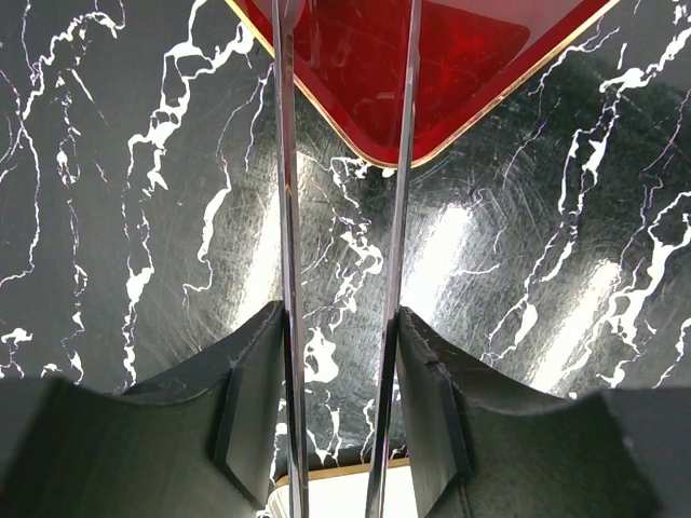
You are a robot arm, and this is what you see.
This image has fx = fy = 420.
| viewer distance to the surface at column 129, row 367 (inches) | 11 |
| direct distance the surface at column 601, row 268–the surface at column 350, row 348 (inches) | 6 |
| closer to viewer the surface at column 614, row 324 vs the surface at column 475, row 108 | surface at column 475, row 108 |
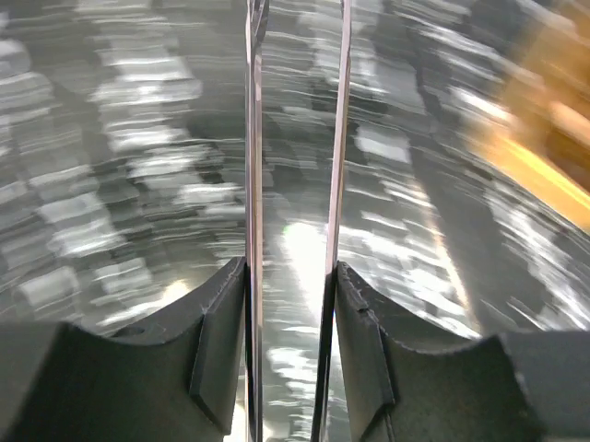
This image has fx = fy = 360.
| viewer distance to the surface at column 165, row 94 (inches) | 14 |
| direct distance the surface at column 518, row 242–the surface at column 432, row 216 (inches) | 4 |
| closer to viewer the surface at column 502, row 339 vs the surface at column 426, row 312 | surface at column 502, row 339 |
